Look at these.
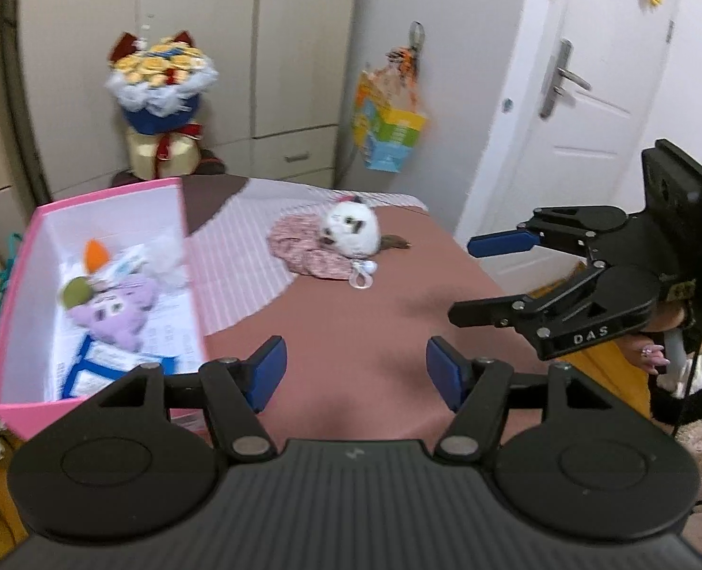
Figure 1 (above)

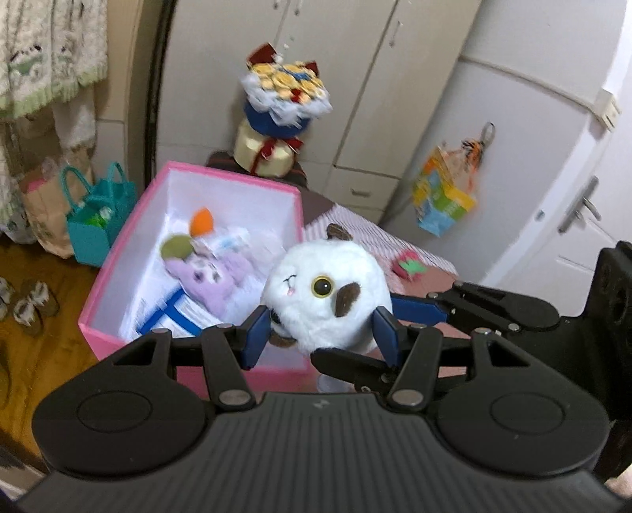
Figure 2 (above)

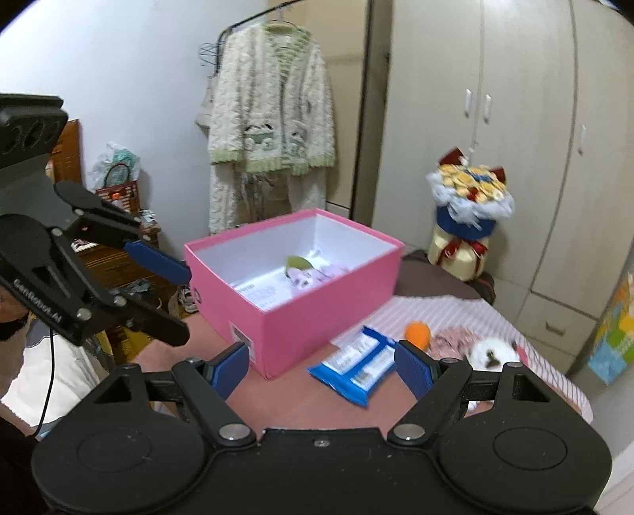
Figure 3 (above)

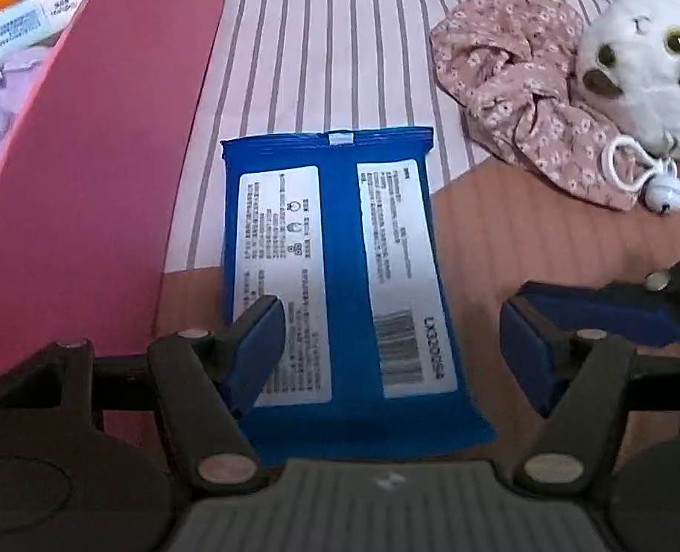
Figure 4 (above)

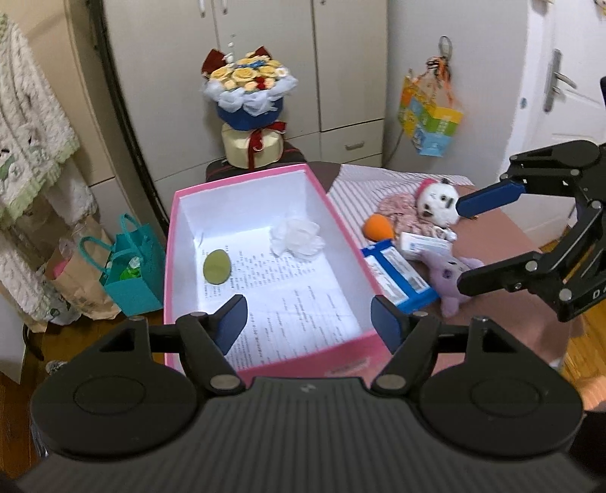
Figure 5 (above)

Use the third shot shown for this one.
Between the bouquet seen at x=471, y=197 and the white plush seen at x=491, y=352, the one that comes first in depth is the white plush.
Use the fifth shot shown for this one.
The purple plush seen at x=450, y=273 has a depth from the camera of 343mm.
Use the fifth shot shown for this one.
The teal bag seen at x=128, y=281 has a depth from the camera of 767mm.
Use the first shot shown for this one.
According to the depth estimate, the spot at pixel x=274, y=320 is 398mm from the camera.
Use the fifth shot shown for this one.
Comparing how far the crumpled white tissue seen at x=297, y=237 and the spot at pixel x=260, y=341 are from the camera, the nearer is the spot at pixel x=260, y=341.
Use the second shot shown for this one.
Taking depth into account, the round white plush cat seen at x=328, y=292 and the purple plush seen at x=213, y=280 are 243mm apart.
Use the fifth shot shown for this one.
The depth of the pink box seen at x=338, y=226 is 325mm.
